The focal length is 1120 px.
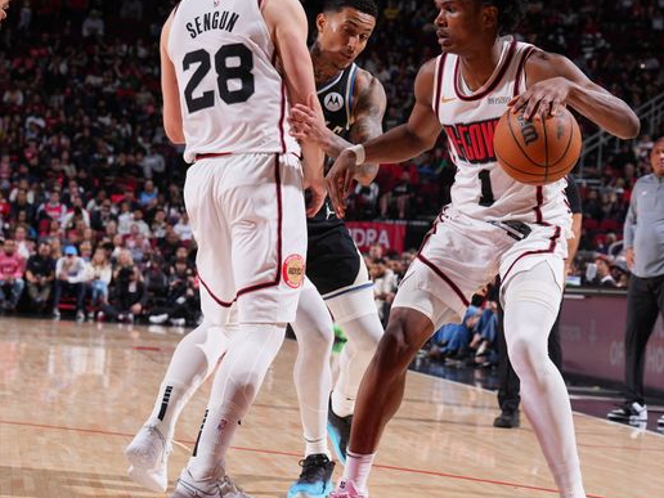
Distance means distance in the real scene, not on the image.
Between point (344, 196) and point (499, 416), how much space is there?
11.6 ft

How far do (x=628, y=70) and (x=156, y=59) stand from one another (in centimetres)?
1061

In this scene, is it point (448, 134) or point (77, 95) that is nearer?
point (448, 134)

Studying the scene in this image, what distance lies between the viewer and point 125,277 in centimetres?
1778

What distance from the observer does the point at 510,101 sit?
382 centimetres

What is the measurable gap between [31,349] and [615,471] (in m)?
7.14

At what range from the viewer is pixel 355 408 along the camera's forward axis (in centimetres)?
392

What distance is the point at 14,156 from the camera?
2157 centimetres

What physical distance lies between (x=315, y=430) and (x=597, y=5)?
79.6ft

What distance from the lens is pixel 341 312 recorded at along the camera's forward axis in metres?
4.90

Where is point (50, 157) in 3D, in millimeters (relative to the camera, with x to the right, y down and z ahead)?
(-5353, -1742, 21456)

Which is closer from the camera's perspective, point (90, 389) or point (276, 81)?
point (276, 81)

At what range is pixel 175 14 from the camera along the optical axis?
407cm

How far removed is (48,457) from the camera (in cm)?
499

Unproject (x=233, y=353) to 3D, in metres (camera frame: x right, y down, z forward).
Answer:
(-0.34, 0.36, 3.86)

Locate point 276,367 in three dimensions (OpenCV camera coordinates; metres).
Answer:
(-0.56, 1.18, 11.25)

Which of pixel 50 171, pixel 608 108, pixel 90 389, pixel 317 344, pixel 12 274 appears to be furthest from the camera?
pixel 50 171

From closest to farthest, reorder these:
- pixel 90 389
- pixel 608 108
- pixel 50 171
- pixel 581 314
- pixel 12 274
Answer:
pixel 608 108
pixel 90 389
pixel 581 314
pixel 12 274
pixel 50 171

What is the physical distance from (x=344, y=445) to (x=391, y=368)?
1.35m

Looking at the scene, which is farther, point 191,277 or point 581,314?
point 191,277

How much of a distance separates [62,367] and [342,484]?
20.0 feet

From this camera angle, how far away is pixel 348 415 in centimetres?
509

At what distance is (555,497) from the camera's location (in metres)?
4.67
